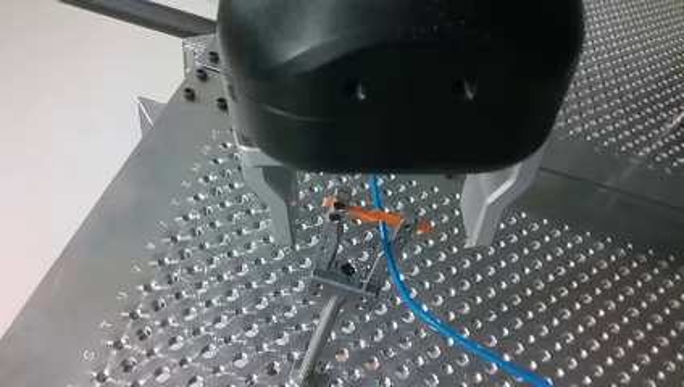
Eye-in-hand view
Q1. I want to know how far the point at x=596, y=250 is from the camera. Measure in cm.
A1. 42.1 cm

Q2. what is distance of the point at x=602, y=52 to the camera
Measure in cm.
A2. 65.4 cm

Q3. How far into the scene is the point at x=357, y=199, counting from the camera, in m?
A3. 0.399 m

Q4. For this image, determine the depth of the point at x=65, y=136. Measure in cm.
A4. 40.2 cm

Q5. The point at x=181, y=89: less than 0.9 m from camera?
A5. yes

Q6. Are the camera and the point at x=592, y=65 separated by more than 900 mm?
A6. no

